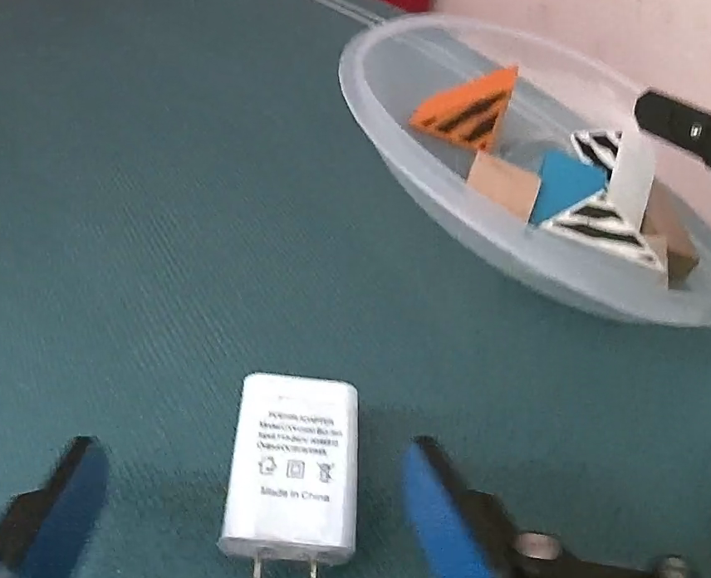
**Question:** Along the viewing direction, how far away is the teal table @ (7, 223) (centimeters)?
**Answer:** 16.2 cm

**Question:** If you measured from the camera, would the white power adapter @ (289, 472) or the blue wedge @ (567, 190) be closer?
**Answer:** the white power adapter

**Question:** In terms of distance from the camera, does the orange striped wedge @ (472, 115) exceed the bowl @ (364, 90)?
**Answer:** yes

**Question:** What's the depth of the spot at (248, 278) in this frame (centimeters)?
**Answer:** 16.4 cm

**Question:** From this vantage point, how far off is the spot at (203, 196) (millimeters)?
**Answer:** 186 mm

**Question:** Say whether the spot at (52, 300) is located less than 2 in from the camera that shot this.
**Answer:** no

